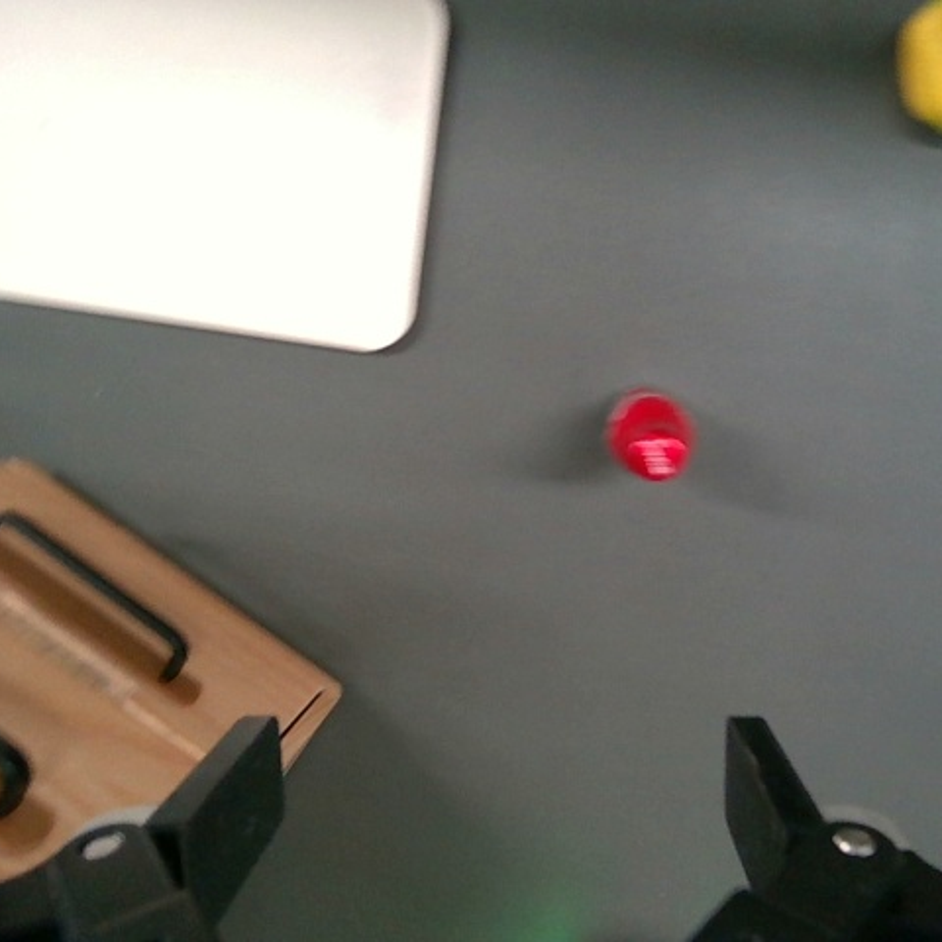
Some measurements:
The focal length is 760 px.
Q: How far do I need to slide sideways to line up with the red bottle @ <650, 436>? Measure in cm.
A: Close to 6.6 cm to the right.
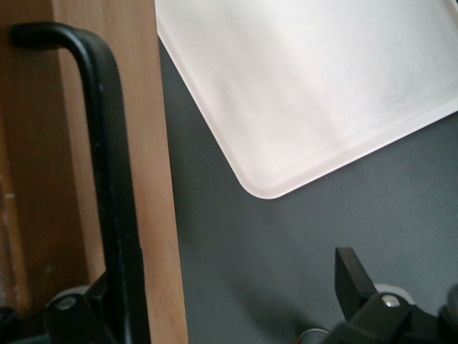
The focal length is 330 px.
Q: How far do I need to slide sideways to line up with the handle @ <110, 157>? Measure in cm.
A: Close to 3.7 cm to the left.
